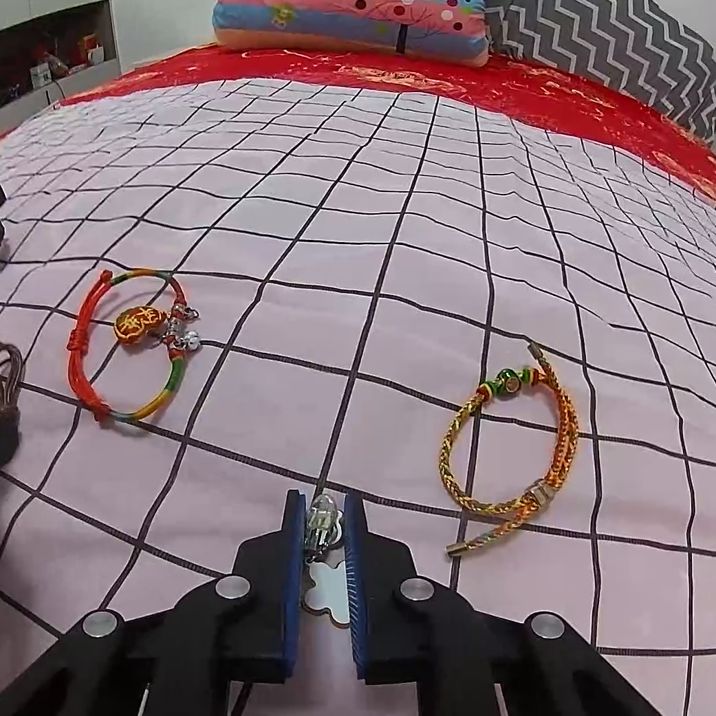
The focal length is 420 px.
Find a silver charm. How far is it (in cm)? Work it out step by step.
Position in the image: (322, 526)
Opposite edges: (322, 555), (325, 490)
Apparent size = √((325 − 322)² + (555 − 490)²) = 65 px
Real size ≈ 1.9 cm
Depth = focal length × real size / apparent size = 420 × 1.9 / 65 = 12.3 cm
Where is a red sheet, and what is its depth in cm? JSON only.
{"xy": [559, 89], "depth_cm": 71.6}
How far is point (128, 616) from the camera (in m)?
0.097
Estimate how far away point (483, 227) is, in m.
0.209
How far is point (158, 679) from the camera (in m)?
0.053
